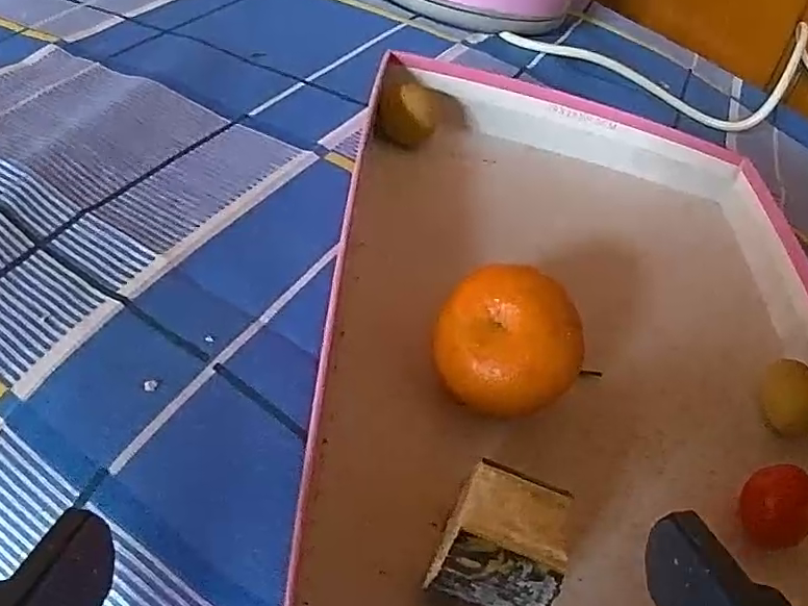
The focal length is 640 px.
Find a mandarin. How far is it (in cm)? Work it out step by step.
Location: (509, 338)
Edge pixels: (508, 263), (508, 418)
Apparent size = 418 - 263 = 155 px
True size ~ 4.0 cm
Depth = focal length * true size / apparent size = 640 * 4.0 / 155 = 16.5 cm
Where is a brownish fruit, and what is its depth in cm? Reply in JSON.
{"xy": [407, 112], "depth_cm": 24.4}
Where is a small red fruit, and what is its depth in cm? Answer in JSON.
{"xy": [780, 506], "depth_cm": 15.2}
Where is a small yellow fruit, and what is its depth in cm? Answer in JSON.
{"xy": [792, 397], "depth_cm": 18.7}
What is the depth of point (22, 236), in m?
0.192
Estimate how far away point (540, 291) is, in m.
0.163
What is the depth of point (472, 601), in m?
0.125
